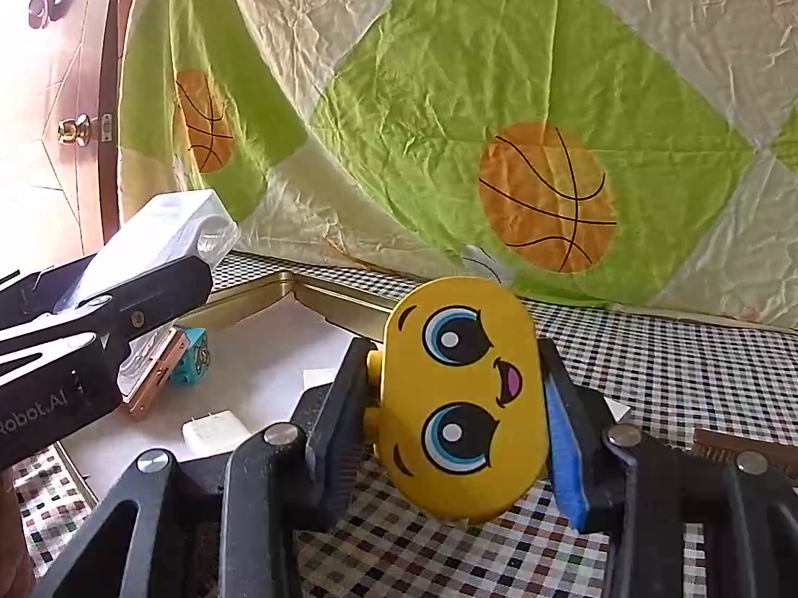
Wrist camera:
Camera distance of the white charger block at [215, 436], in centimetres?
20.3
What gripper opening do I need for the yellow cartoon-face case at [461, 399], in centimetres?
3.7
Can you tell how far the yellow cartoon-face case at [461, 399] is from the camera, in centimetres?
9.4
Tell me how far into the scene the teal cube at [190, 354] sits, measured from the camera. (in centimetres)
27.7
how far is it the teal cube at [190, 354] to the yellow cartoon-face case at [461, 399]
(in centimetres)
27.0
